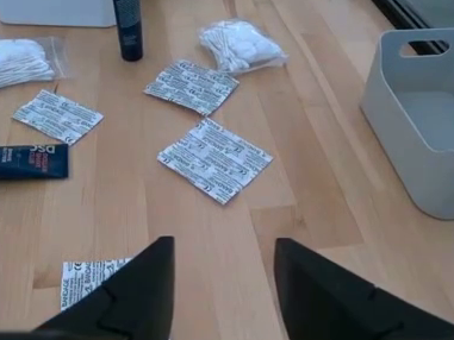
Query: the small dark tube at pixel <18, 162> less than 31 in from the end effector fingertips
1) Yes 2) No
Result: 1) Yes
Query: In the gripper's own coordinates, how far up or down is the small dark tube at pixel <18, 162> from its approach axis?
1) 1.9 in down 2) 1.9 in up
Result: 1) 1.9 in down
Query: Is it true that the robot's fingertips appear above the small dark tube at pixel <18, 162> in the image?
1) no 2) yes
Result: 1) no
